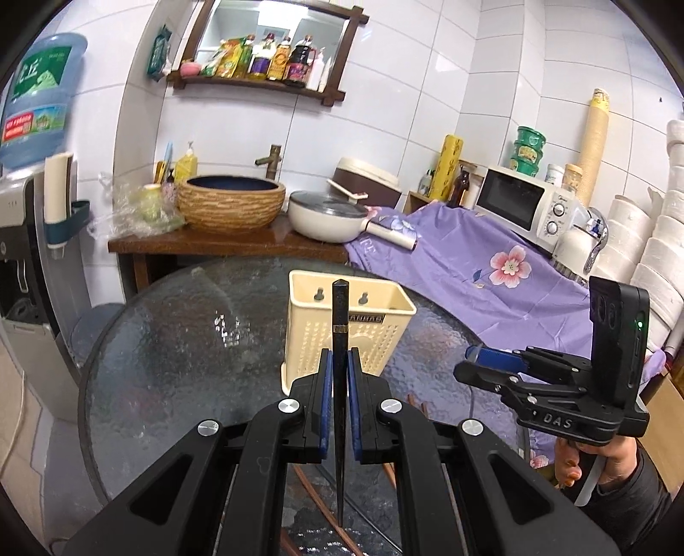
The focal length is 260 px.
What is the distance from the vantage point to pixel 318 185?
3.834 ft

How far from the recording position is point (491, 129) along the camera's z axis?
3.222 feet

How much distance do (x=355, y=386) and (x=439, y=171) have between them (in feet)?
4.364

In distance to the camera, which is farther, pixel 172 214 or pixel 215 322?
pixel 172 214

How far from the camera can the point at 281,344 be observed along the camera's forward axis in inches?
16.44

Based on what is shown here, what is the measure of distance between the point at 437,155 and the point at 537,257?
0.862 m

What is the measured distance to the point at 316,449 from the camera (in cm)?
6.1

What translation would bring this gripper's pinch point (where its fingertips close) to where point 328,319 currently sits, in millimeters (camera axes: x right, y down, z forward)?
(-13, -2, 141)

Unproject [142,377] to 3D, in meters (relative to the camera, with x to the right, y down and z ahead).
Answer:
(-0.279, 0.126, 0.274)

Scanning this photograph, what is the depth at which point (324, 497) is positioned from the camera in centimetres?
21.5

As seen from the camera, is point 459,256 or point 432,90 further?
point 432,90

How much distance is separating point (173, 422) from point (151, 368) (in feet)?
0.333

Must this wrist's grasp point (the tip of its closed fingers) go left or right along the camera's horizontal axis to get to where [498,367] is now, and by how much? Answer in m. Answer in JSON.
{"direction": "right", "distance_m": 0.140}

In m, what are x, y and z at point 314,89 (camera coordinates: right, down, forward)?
(-0.110, -0.812, 0.848)

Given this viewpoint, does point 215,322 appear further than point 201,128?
No

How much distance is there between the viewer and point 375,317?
0.928 feet

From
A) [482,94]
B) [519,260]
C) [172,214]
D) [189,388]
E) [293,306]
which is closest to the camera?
[293,306]

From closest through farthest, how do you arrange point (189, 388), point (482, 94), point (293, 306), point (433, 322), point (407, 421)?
point (407, 421) → point (293, 306) → point (189, 388) → point (433, 322) → point (482, 94)

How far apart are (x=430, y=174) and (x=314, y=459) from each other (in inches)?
56.80

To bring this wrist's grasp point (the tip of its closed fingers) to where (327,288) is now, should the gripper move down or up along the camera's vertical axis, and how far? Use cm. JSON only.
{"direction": "up", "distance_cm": 3.4}

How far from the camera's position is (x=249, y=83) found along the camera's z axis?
0.750 meters

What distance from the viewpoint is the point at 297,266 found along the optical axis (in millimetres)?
685

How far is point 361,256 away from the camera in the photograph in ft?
2.885

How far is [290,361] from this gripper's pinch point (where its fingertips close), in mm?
189

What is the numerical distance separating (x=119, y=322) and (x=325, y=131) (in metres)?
1.089

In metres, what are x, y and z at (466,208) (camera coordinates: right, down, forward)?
(0.574, -0.364, 1.072)

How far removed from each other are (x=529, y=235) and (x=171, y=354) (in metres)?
1.116
